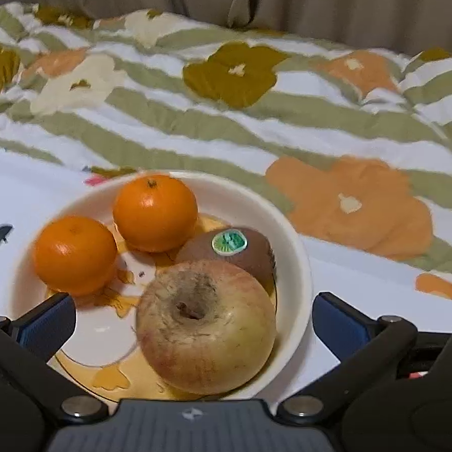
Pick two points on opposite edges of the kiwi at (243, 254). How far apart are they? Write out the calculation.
True span ~ 5.5 cm
Edge pixels: (191, 239), (274, 263)
Span in the image = sqrt((274 - 191)**2 + (263 - 239)**2) = 86 px
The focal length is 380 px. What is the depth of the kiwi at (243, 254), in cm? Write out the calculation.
Distance = focal length * true span / span in the image = 380 * 5.5 / 86 = 24.3 cm
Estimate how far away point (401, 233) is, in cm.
49.0
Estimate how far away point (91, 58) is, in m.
0.98
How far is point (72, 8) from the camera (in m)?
1.42
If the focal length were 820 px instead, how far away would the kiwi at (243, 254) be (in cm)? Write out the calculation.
Distance = focal length * true span / span in the image = 820 * 5.5 / 86 = 52.4 cm
